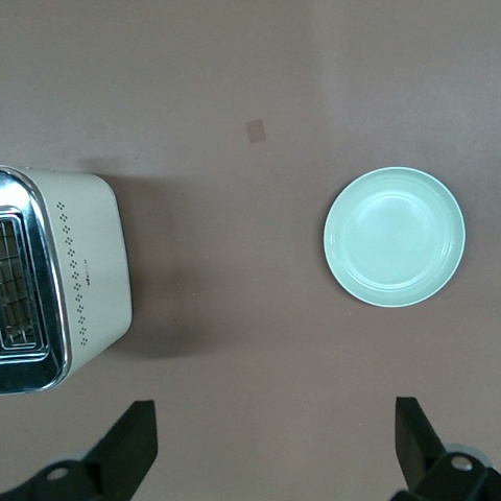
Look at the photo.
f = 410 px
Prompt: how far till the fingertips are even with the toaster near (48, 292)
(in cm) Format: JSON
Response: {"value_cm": 26.1}

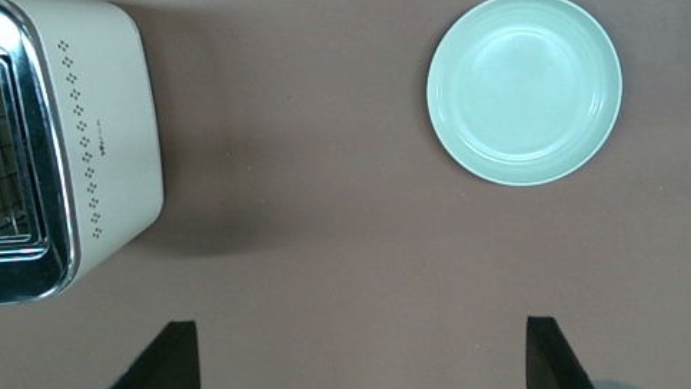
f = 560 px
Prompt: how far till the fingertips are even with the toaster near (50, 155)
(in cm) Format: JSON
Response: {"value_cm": 25.9}

